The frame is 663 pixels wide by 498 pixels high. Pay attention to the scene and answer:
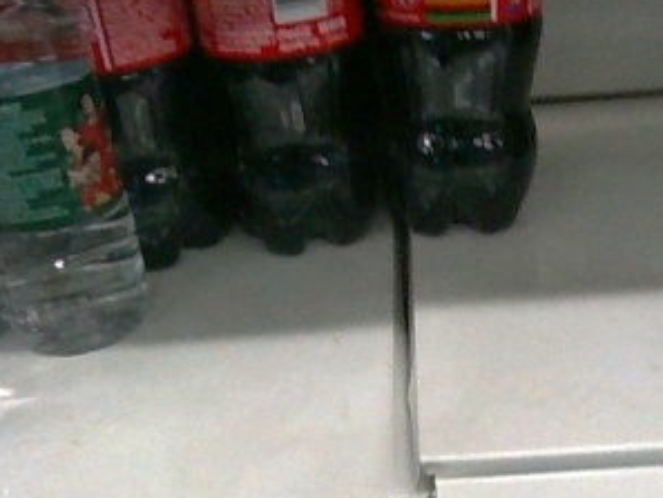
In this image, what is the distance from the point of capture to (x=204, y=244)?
47.6 cm

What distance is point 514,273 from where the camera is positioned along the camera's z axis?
0.407 meters

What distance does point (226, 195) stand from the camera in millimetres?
473

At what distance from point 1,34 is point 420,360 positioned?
19.5cm

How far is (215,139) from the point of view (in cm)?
45.3

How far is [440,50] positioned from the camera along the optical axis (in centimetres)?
40.6

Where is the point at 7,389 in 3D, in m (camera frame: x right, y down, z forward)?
(-0.136, 0.060, 0.381)

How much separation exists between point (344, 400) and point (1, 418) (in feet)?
0.455

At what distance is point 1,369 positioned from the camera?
0.394 meters

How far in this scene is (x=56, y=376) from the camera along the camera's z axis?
38.6 centimetres

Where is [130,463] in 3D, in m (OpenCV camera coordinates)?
(-0.075, 0.080, 0.329)

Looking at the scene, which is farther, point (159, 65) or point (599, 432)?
point (159, 65)

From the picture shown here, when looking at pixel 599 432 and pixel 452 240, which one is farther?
pixel 452 240

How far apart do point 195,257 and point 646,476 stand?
0.863 ft

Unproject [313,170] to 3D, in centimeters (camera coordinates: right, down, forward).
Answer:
(-0.8, -3.6, 44.1)

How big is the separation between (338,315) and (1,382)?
14.8 centimetres

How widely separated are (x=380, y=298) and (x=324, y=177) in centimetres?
6.8

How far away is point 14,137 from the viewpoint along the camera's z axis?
13.90 inches

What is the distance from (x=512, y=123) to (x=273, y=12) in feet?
0.400

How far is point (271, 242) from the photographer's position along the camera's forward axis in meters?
0.461

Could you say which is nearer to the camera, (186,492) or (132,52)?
(186,492)
